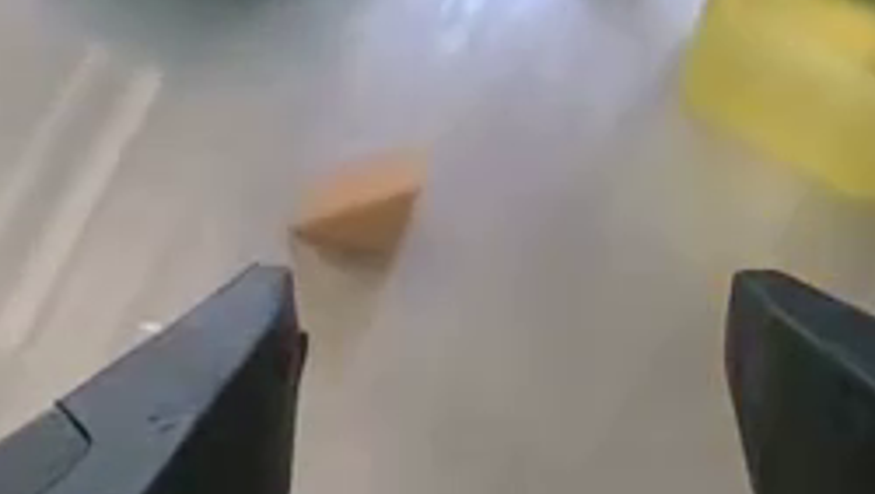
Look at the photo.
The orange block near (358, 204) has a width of 1.4 in.
